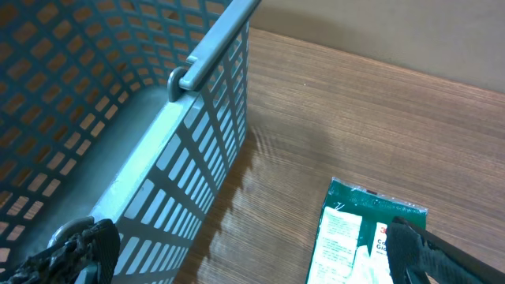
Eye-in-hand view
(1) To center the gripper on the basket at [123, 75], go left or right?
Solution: left
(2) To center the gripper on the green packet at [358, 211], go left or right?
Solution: right
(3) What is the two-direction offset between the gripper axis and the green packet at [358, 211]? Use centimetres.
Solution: 15.1 cm right, 17.6 cm down
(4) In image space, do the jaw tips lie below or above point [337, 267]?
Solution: above
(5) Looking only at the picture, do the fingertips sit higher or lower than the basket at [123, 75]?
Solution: lower
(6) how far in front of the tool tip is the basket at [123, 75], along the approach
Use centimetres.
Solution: 35.8 cm
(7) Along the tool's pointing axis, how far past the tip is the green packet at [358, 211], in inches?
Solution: 8.4 in
